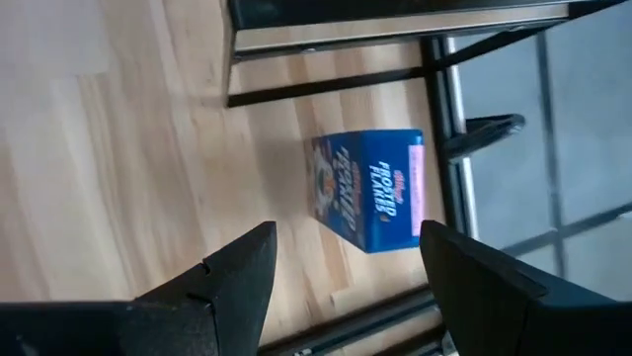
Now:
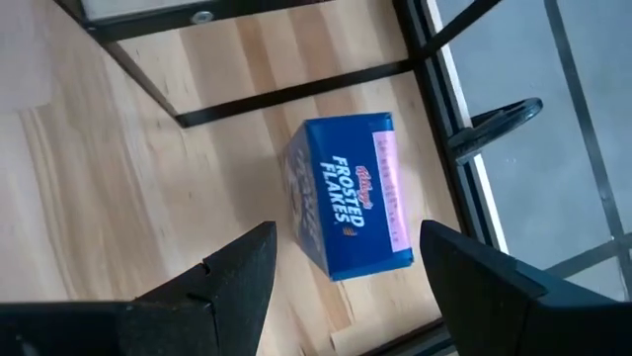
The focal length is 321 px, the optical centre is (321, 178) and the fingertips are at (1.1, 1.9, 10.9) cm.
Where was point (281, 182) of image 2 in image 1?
[305, 163]
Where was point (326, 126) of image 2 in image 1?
[375, 136]
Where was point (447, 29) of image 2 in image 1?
[460, 53]
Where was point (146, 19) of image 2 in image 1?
[270, 50]
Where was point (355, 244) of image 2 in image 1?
[388, 228]
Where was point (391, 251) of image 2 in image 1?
[411, 235]
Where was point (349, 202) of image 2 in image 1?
[387, 197]
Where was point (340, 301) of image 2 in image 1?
[341, 266]
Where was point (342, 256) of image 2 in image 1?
[377, 237]
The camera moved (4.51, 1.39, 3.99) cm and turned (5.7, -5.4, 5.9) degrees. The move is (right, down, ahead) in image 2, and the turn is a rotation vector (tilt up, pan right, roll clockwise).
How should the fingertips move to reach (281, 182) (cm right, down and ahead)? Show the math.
Same point in image 1: (305, 163)
Lens distortion: small
With the camera's turn undone = (305, 163) rotated by (-5.7, 5.4, -5.9) degrees = (335, 195)
Parallax in x = 335 - 281 = 54 px
Pixels from centre = 335 - 321 = 14 px
Depth = (focal length * move right - pixels from centre * move ahead) / parallax = (321 * 4.51 - 14 * 3.99) / 54 = (1447.71 - 55.86) / 54 = 1391.85 / 54 = 25.8 cm
Right of the camera = (x - centre x) * depth / focal length = (281 - 321) * 25.8 / 321 = -3.2 cm
Down from the camera = (y - centre y) * depth / focal length = (182 - 178) * 25.8 / 321 = 0.3 cm
Offset = (right, down, depth) - fingertips = (-3.2, 0.3, 25.8) - (1.1, 1.9, 10.9) = (-4.3, -1.6, 14.9) cm
Would the fingertips close on that exact spot? no
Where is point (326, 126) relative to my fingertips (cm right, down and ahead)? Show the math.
Same point in image 1: (375, 136)
Lens distortion: small
With the camera's turn undone = (375, 136) rotated by (-5.7, 5.4, -5.9) degrees = (403, 161)
Parallax in x = 403 - 326 = 77 px
Pixels from centre = 403 - 321 = 82 px
Depth = (focal length * move right - pixels from centre * move ahead) / parallax = (321 * 4.51 - 82 * 3.99) / 77 = (1447.71 - 327.18) / 77 = 1120.53 / 77 = 14.6 cm
Right of the camera = (x - centre x) * depth / focal length = (326 - 321) * 14.6 / 321 = 0.2 cm
Down from the camera = (y - centre y) * depth / focal length = (126 - 178) * 14.6 / 321 = -2.4 cm
Offset = (right, down, depth) - fingertips = (0.2, -2.4, 14.6) - (1.1, 1.9, 10.9) = (-0.9, -4.3, 3.7) cm
Would the fingertips close on that exact spot? no
